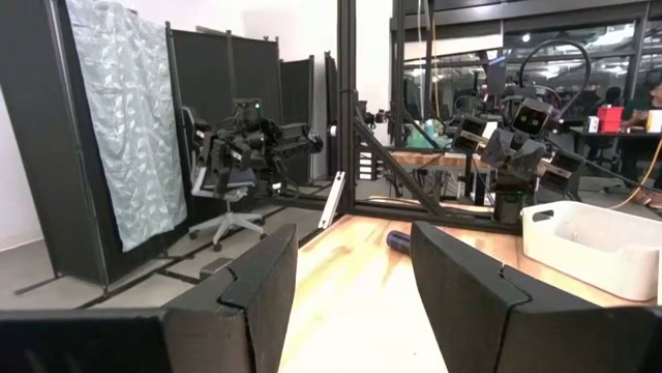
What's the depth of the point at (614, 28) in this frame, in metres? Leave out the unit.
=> 3.736
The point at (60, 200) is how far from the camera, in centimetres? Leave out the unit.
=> 195.1
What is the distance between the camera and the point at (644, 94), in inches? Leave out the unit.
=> 144.0
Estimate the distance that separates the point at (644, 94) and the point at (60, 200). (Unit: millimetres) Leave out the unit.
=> 5444
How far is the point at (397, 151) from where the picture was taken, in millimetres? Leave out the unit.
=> 1902
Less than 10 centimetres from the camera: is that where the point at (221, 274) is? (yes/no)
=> yes
